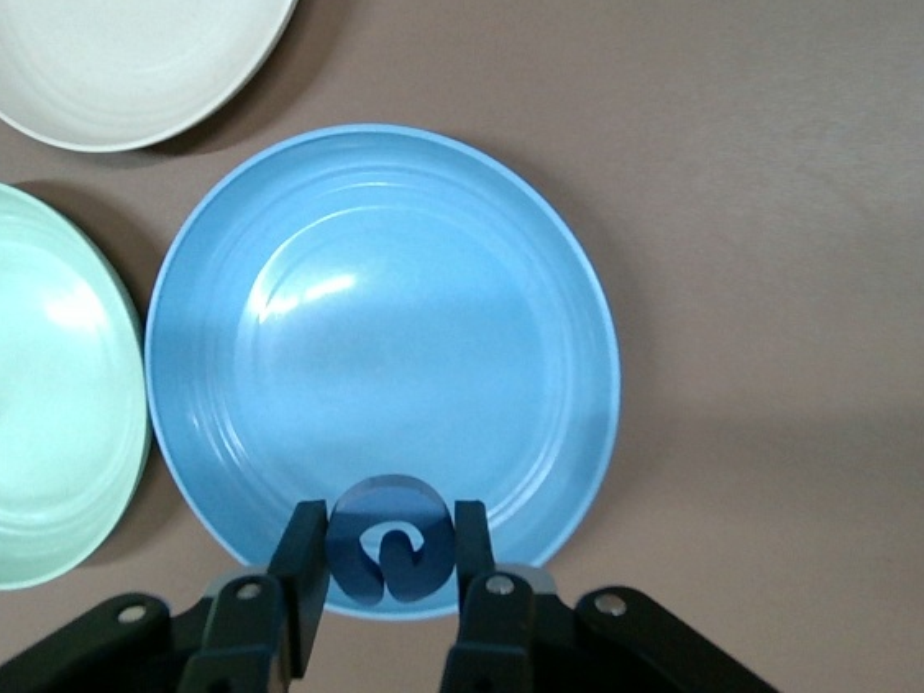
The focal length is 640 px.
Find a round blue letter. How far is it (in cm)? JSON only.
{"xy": [389, 544], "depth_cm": 14.0}
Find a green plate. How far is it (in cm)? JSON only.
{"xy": [35, 481], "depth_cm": 32.4}
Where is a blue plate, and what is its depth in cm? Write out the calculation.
Position in the image: (396, 350)
Edge pixels: (146, 343), (617, 346)
Apparent size = √((617 - 146)² + (346 - 343)²) = 471 px
Real size ≈ 19.3 cm
Depth = focal length × real size / apparent size = 640 × 19.3 / 471 = 26.2 cm
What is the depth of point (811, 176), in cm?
22.9
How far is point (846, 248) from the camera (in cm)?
22.8
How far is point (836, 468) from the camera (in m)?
0.24
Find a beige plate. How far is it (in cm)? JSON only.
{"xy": [117, 2], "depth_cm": 28.9}
